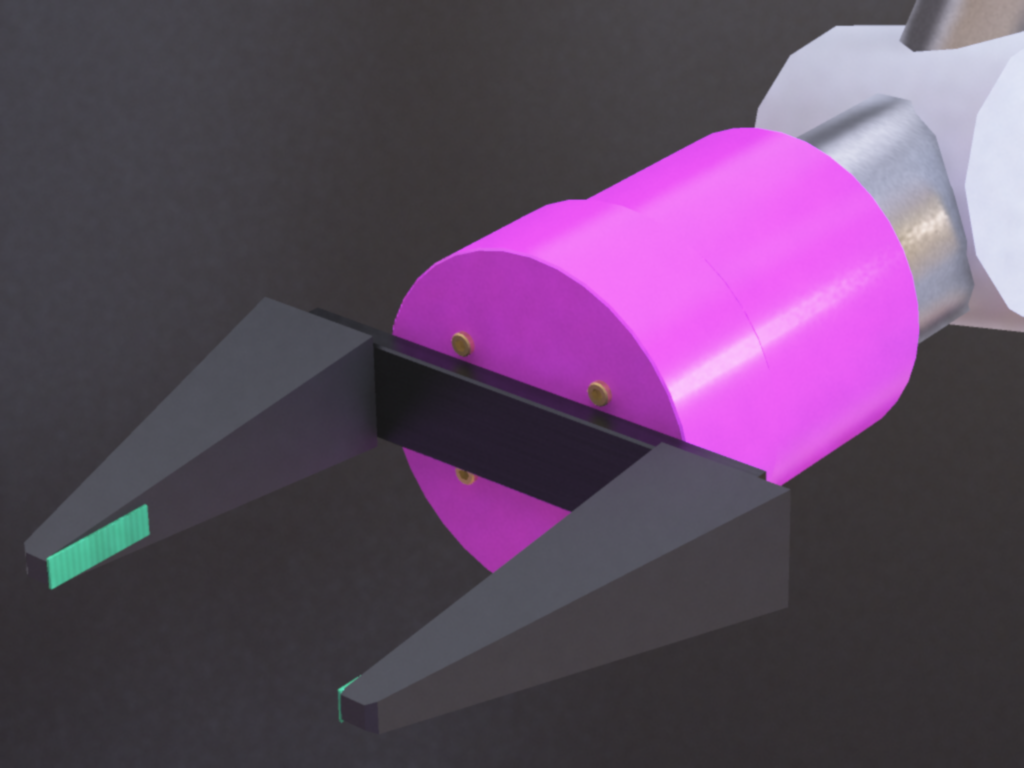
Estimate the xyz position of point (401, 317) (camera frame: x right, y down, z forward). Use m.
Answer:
(-0.022, -0.013, 0.664)

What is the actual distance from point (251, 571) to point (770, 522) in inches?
13.33

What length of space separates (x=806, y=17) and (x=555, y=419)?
0.398 meters

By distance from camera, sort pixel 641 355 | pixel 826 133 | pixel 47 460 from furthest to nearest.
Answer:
pixel 47 460, pixel 826 133, pixel 641 355

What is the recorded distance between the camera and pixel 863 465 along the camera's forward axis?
1036 millimetres

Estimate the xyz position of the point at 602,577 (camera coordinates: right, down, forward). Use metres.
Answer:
(0.016, 0.034, 0.586)

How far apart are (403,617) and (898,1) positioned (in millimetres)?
249

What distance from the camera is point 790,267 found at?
2.163ft

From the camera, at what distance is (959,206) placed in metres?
0.710

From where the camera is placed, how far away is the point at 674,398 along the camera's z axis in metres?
0.625

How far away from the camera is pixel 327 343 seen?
66.1 cm

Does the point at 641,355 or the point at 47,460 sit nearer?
the point at 641,355

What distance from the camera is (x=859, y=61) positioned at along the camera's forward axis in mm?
750

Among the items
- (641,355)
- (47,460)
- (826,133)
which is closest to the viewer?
(641,355)

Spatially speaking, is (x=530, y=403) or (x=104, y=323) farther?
(x=104, y=323)

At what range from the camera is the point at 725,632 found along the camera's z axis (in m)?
1.013

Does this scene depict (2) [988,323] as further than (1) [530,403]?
Yes

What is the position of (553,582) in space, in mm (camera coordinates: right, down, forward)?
(7, 35, 586)

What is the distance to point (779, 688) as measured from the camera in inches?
40.39

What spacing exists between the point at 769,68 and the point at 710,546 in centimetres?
42.6

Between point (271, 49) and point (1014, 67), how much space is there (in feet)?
0.864

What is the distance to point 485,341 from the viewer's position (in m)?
0.651

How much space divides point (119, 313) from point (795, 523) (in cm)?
24.0
